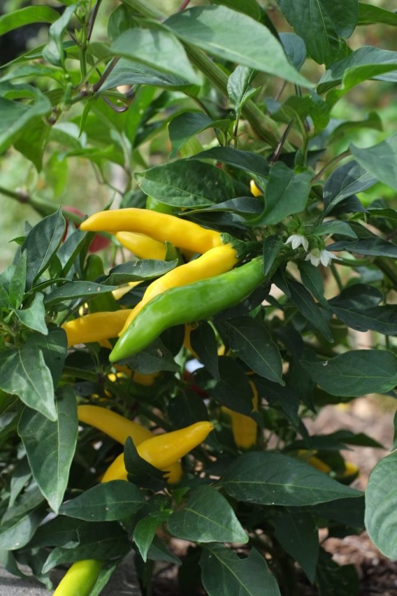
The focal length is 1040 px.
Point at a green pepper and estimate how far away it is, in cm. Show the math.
Pixel: (188, 305)
Edge pixels: (109, 355), (263, 266)
Apparent size = √((263 - 109)² + (355 - 266)²) = 178 px
Physical size ≈ 10.2 cm
Distance = focal length × physical size / apparent size = 1040 × 10.2 / 178 = 59.6 cm
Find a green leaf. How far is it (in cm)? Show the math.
Pixel: (234, 39)
Edge pixels: (174, 14), (311, 83)
Apparent size = √((311 - 174)² + (83 - 14)²) = 153 px
Physical size ≈ 7.6 cm
Distance = focal length × physical size / apparent size = 1040 × 7.6 / 153 = 51.7 cm
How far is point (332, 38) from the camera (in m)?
0.63
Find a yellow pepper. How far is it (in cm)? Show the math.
Pixel: (155, 227)
Edge pixels: (82, 222), (220, 240)
Apparent size = √((220 - 82)² + (240 - 222)²) = 139 px
Physical size ≈ 8.7 cm
Distance = focal length × physical size / apparent size = 1040 × 8.7 / 139 = 65.1 cm
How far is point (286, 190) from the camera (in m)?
0.56
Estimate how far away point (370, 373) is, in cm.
64.1
